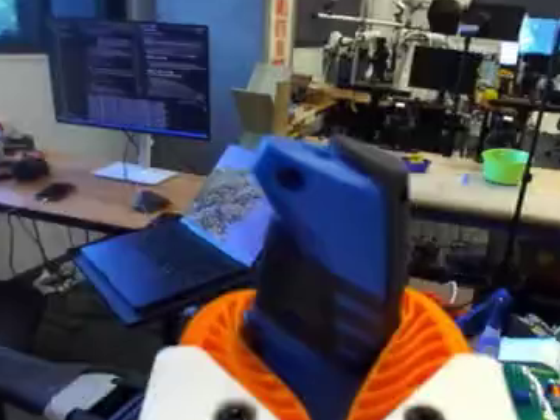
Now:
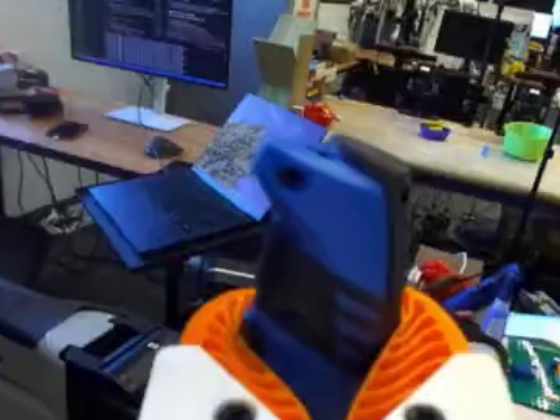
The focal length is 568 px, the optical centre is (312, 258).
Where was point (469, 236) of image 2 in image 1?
[459, 262]
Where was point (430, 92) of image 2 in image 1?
[407, 126]
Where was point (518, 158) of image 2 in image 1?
[499, 183]
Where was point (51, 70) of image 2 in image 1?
[36, 134]
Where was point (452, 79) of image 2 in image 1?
[428, 111]
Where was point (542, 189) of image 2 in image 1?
[525, 211]
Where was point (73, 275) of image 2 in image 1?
[69, 333]
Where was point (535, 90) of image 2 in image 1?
[509, 117]
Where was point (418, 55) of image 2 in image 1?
[392, 91]
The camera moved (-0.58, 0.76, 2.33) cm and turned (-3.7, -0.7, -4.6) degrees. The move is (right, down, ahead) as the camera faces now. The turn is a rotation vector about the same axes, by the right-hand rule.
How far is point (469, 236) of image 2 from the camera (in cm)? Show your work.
In image 1: (459, 262)
Lens distortion: small
With the camera's turn undone = (459, 262) rotated by (3.7, 0.7, 4.6) degrees = (467, 237)
Shift in x = 467 − 469 = -2 px, too small to triangulate
Depth by eye ≈ 311.4 cm
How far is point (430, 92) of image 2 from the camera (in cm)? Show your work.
In image 1: (407, 126)
Lens distortion: small
With the camera's turn undone = (407, 126) rotated by (3.7, 0.7, 4.6) degrees = (428, 95)
Shift in y = 95 − 92 = 3 px, too small to triangulate
Depth by eye ≈ 328.4 cm
